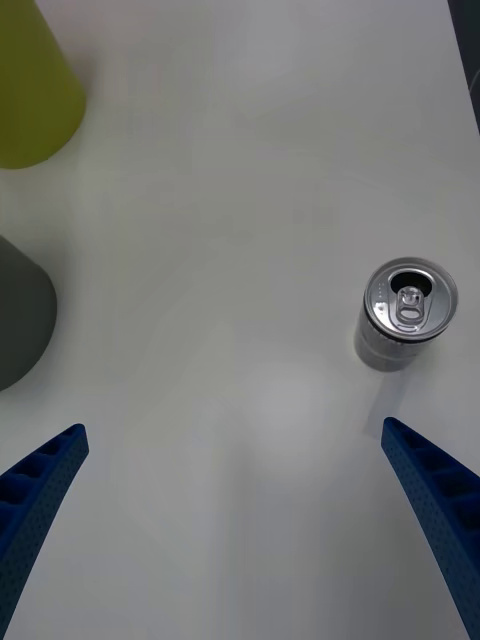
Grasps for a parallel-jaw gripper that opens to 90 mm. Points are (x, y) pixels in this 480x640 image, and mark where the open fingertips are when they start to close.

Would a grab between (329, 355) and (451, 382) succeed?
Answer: No

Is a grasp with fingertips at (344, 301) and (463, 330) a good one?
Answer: Yes

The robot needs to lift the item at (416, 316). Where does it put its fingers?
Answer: [[349, 291], [458, 339]]

